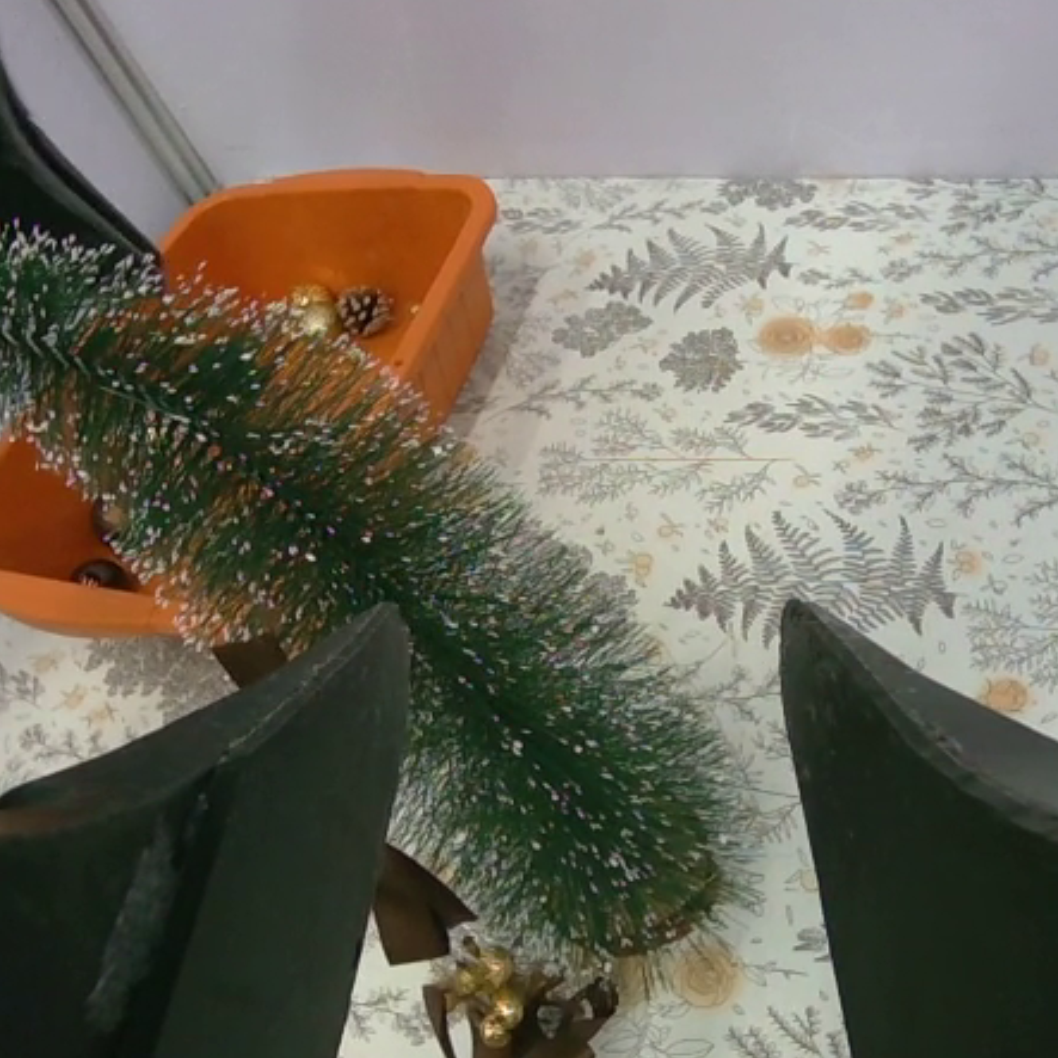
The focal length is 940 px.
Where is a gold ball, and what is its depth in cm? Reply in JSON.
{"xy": [490, 1030], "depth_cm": 35.6}
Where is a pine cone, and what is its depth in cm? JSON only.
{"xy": [364, 309], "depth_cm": 73.7}
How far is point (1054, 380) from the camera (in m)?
0.571
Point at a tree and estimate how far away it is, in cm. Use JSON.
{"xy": [290, 486], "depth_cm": 24.7}
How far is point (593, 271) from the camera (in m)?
0.743
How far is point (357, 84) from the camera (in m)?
0.822
